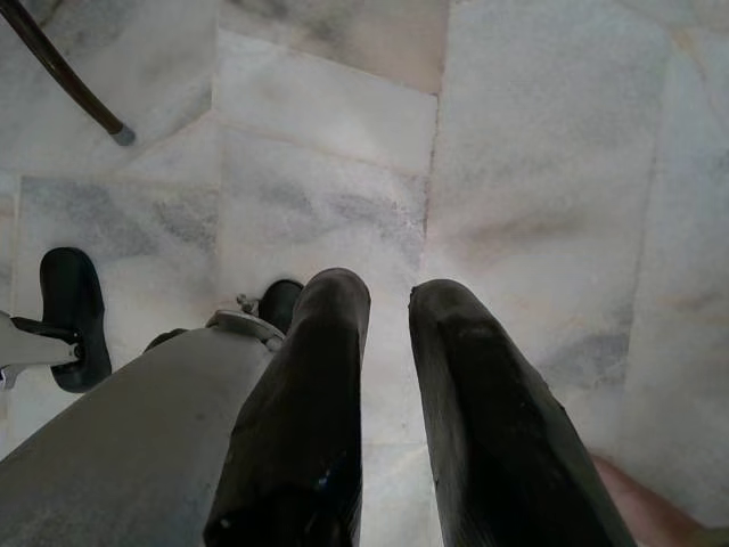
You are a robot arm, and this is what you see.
Tell me which of pixel [60, 81] and pixel [84, 368] is more distant from the lens. Of the pair pixel [60, 81] and pixel [84, 368], the one farther out is pixel [84, 368].
How much is the distance from pixel [431, 156] to pixel [60, 81] in centimetres? The direct distance between pixel [431, 156] and pixel [60, 81] works out to 44.9 centimeters.
How far from pixel [343, 188] is pixel [713, 33] in centimetres? A straight line from pixel [713, 33] to pixel [343, 188] would be 57.8 centimeters long.
Find the depth of pixel [713, 33]. Give it in centimetres. Looking through the camera, pixel [713, 33] is about 66.2 centimeters away.
Tell me the distance between pixel [288, 157] and pixel [84, 368]. Give it in centimetres. Pixel [84, 368] lies at a distance from pixel [288, 157] of about 38.5 centimeters.
How far away from the viewer does pixel [431, 156] sit in centimetres? The estimated depth of pixel [431, 156] from the camera is 64.5 centimeters.
Depth to pixel [539, 160], please. Give it in centimetres. The z-distance from the camera to pixel [539, 160] is 65.7 centimeters.
